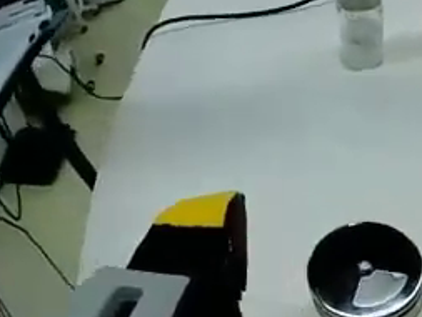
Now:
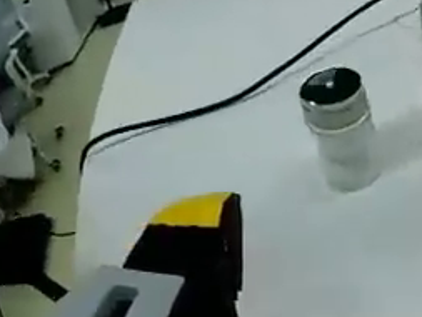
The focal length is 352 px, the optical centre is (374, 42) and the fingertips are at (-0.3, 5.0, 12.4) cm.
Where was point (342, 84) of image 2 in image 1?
out of view
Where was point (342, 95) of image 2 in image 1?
out of view
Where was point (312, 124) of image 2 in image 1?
[340, 5]
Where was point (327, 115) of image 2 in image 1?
out of view
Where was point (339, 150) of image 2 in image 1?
[356, 30]
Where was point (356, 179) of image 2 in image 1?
[364, 59]
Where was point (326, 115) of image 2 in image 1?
out of view
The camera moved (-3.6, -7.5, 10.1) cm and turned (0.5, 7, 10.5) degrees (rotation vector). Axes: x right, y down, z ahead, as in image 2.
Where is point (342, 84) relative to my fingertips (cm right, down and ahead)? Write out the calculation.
Same point in image 1: out of view, so can't triangulate
Depth ≈ 22.6 cm
Right of the camera = (x - centre x) × depth / focal length = (342 - 374) × 22.6 / 352 = -2.1 cm
Down from the camera = (y - centre y) × depth / focal length = (84 - 42) × 22.6 / 352 = 2.7 cm
Offset = (right, down, depth) - fingertips = (-2.1, 2.7, 22.6) - (-0.3, 5.0, 12.4) = (-1.8, -2.3, 10.2) cm
Between the fingers? no
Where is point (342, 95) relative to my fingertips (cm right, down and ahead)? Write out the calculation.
Same point in image 1: out of view, so can't triangulate
Depth ≈ 21.7 cm
Right of the camera = (x - centre x) × depth / focal length = (342 - 374) × 21.7 / 352 = -2.0 cm
Down from the camera = (y - centre y) × depth / focal length = (95 - 42) × 21.7 / 352 = 3.3 cm
Offset = (right, down, depth) - fingertips = (-2.0, 3.3, 21.7) - (-0.3, 5.0, 12.4) = (-1.7, -1.7, 9.3) cm
Between the fingers? no
